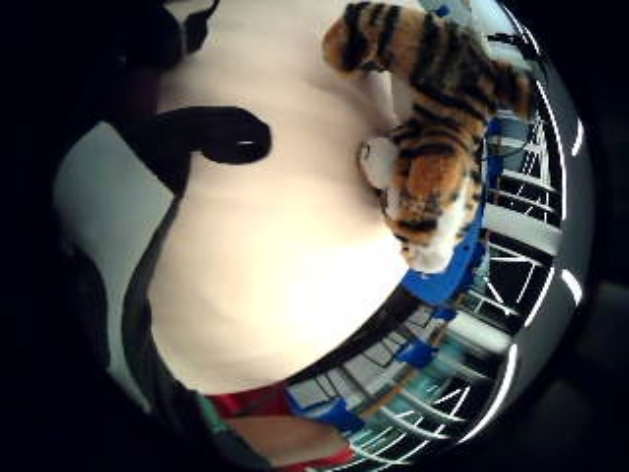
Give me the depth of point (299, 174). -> 8.5 cm
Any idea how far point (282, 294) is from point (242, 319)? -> 3.6 cm
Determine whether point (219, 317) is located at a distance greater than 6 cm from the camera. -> Yes
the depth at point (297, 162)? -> 8.2 cm
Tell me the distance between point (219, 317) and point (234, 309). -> 1.4 cm
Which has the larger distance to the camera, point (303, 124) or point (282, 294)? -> Point (282, 294)
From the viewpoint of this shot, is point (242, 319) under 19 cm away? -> Yes
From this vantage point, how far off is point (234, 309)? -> 8.4 cm
